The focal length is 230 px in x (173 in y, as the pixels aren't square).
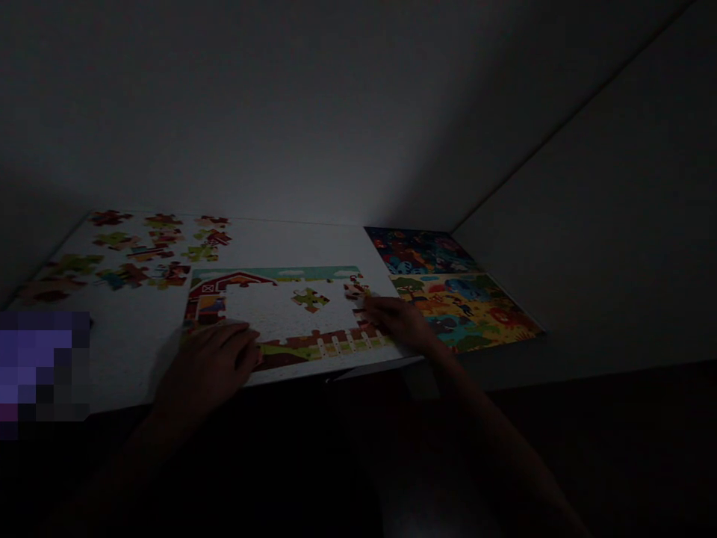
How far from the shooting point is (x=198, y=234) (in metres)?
0.461

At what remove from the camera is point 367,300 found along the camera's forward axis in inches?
17.20

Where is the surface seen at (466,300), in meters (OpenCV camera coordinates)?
(0.246, 0.097, 0.548)

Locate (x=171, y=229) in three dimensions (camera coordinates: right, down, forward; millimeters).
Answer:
(-379, -106, 451)

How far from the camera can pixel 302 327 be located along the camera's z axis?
0.367 metres

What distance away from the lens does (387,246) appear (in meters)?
0.631

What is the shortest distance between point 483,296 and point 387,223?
358mm

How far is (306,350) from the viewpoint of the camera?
339 millimetres

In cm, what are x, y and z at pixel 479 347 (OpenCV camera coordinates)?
(22.8, 19.7, 45.1)

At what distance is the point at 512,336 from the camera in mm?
503

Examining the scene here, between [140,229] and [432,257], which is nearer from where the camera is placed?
[140,229]

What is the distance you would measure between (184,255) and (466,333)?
1.872ft

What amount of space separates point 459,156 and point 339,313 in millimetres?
569

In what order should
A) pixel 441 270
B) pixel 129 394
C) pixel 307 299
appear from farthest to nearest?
pixel 441 270 → pixel 307 299 → pixel 129 394

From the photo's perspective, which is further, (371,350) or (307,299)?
(307,299)

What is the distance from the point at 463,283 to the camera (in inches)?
23.69

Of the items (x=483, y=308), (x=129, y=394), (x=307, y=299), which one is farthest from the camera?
(x=483, y=308)

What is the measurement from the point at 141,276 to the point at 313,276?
0.278 metres

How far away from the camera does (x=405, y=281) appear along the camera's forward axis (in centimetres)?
53.9

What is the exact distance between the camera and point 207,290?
0.368 m

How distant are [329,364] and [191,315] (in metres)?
0.224

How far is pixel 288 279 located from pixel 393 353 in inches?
9.97
